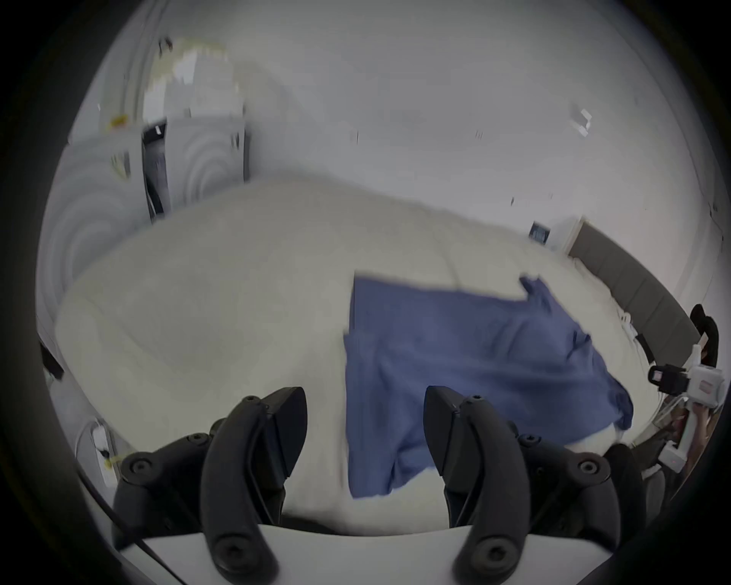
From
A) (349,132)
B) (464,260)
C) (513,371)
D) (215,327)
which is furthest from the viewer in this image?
(349,132)

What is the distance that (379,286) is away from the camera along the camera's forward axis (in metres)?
0.383

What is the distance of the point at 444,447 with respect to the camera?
0.252ft

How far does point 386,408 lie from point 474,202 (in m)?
1.248

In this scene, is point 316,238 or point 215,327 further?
point 316,238

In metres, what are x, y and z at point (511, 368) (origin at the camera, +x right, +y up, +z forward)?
(0.227, -0.118, 0.276)

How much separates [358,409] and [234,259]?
0.347m

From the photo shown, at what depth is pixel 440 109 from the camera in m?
0.807

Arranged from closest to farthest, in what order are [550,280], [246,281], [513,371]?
[513,371] < [246,281] < [550,280]

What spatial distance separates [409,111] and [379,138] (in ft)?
0.743

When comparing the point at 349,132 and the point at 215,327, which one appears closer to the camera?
the point at 215,327

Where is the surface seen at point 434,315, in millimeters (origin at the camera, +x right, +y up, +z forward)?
(115, -38, 349)

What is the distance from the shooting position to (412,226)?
67.6 centimetres

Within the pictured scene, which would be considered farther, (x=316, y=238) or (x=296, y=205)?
(x=296, y=205)

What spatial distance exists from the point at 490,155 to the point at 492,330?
111.0 cm

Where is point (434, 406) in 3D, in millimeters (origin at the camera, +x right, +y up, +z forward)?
(35, -57, 96)

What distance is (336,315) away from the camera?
31.3cm

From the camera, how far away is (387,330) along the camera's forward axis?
12.14 inches

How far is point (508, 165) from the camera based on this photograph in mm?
921

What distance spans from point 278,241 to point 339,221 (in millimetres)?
204

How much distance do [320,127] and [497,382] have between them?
129.9cm

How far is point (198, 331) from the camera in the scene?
0.771 ft

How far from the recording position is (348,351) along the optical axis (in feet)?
0.882
